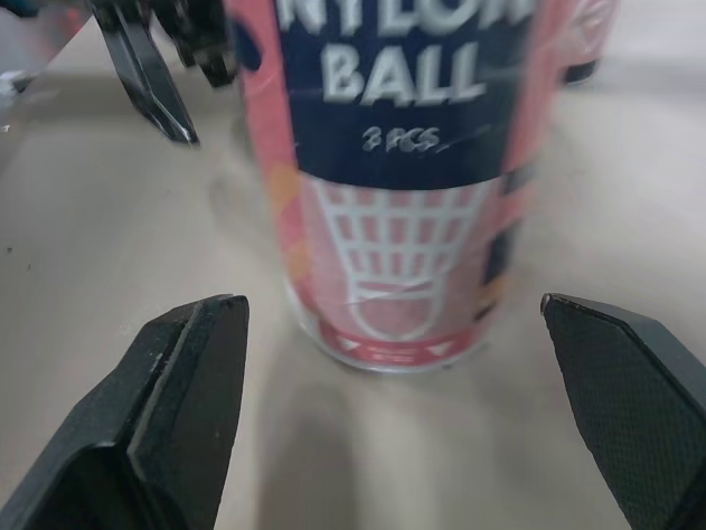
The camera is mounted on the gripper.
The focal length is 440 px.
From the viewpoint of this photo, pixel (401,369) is 11.5 cm away.
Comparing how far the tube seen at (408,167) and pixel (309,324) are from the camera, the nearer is the tube seen at (408,167).
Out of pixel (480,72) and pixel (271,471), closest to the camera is pixel (480,72).
